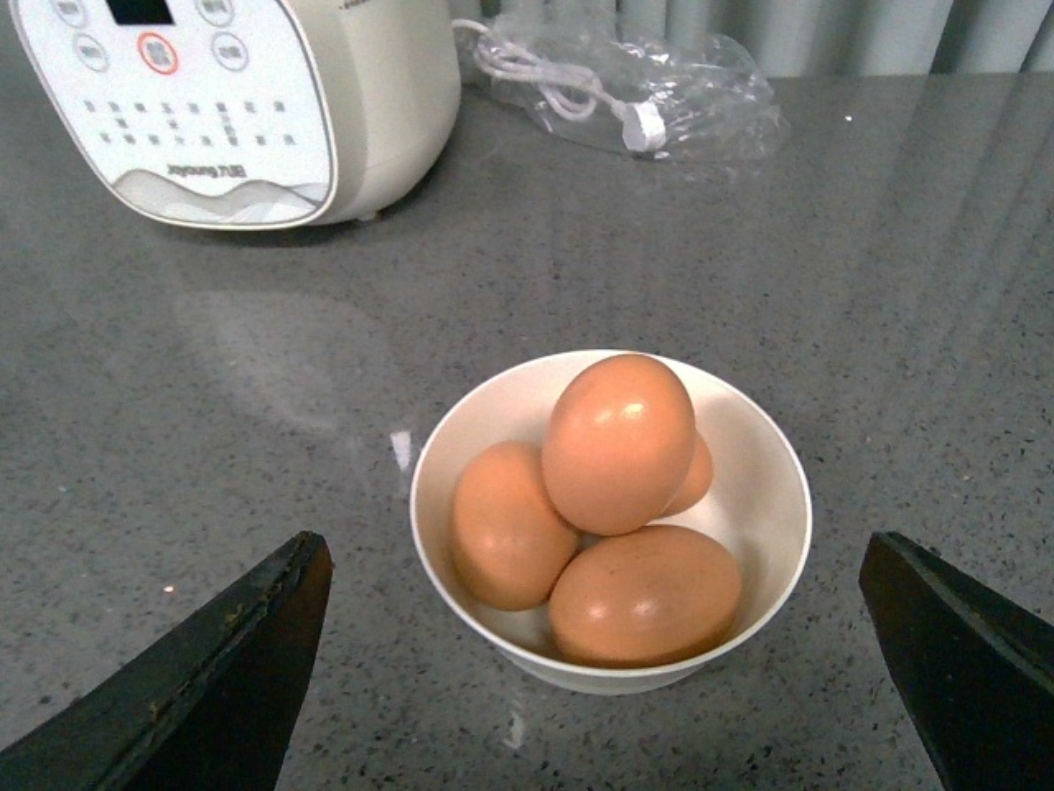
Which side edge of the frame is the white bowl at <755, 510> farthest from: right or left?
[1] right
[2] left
2

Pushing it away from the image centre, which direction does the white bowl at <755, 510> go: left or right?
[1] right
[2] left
1

